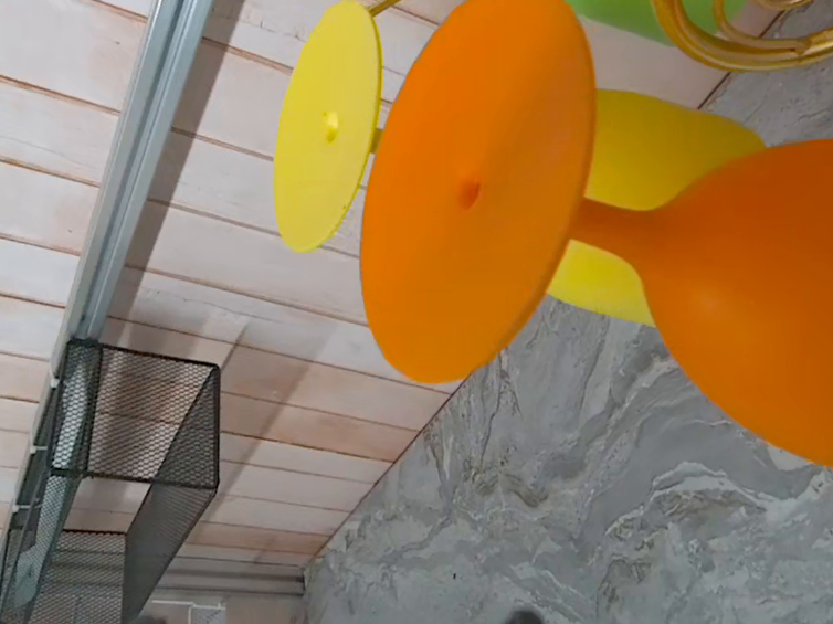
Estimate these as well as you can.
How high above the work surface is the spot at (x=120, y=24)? about 39.6 cm
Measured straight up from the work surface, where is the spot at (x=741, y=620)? about 0.0 cm
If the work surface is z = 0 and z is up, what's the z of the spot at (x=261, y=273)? about 23.3 cm
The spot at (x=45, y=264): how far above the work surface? about 40.6 cm
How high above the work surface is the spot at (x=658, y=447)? about 0.0 cm
